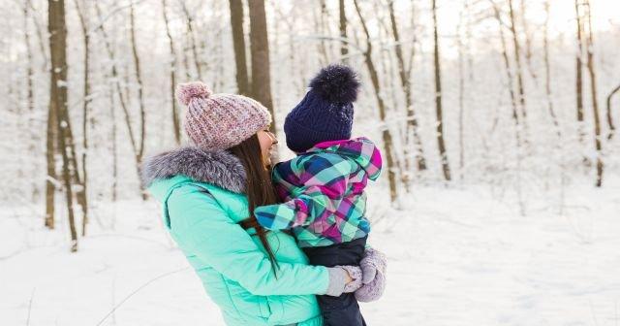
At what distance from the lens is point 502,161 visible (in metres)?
12.0

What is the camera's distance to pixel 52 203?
877 centimetres

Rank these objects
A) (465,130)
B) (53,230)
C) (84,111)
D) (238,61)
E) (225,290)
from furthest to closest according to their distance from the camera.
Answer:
(465,130) → (84,111) → (53,230) → (238,61) → (225,290)

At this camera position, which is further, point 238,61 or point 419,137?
point 419,137

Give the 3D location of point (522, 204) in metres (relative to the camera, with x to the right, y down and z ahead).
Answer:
(3.87, 0.75, 8.15)

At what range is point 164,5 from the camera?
1639 centimetres

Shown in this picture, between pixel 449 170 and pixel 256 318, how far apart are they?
1438 centimetres

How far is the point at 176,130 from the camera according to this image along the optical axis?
1530 cm

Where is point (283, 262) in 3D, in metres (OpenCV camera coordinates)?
(-0.09, 0.35, 1.59)

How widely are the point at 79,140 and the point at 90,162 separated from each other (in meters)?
1.82

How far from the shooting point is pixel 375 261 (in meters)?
1.74

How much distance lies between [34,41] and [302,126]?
27.5 meters

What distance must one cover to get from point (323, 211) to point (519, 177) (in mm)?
9554

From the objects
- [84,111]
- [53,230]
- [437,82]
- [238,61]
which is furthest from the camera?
[437,82]

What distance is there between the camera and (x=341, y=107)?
6.10 ft

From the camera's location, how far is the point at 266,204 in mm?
1615

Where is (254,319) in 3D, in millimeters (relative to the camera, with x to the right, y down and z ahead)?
(-197, 555, 1586)

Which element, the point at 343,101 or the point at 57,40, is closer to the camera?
the point at 343,101

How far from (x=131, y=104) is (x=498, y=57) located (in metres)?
26.6

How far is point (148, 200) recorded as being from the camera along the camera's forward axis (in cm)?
1441

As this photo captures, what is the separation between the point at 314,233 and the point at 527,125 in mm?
14642

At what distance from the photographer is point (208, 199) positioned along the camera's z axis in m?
1.49

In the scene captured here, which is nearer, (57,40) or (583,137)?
(57,40)
